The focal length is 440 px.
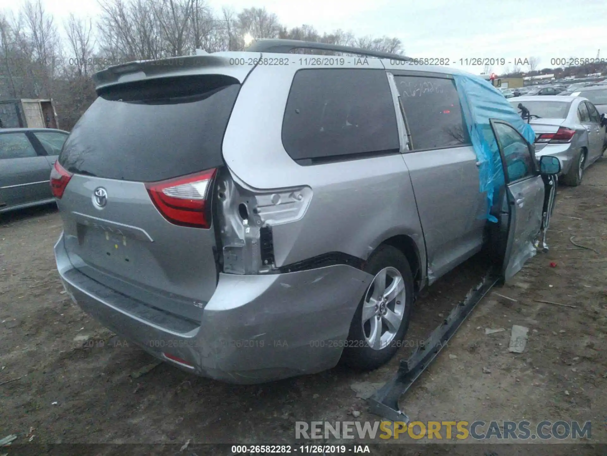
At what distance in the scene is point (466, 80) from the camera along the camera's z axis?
12.2 feet

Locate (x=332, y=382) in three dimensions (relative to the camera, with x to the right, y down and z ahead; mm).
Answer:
(179, 954, 2711)

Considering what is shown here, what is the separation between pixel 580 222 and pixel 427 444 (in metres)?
4.70

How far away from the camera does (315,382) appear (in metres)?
2.71

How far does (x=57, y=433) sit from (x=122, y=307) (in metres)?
0.83

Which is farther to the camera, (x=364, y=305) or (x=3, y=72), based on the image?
(x=3, y=72)

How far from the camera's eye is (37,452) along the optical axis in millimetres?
2285

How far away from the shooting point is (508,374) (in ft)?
8.99

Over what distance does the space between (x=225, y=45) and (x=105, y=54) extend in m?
4.77

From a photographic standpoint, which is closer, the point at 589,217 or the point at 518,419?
the point at 518,419

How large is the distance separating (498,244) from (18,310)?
429 centimetres

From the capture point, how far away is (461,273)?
4.34m

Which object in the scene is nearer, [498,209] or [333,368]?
[333,368]

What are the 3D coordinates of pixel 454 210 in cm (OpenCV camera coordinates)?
(110, -13, 318)

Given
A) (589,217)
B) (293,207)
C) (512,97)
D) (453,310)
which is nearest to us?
(293,207)

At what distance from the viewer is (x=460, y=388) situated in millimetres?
2627

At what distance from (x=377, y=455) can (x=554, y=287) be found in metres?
2.64

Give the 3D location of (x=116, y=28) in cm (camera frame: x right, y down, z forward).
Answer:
(-656, -697, 1533)

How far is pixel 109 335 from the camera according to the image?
3.38m

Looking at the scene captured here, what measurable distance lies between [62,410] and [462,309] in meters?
2.79

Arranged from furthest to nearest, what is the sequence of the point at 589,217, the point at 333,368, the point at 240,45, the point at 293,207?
1. the point at 240,45
2. the point at 589,217
3. the point at 333,368
4. the point at 293,207

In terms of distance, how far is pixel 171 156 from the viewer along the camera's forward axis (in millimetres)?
2025

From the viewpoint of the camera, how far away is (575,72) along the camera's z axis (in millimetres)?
48281
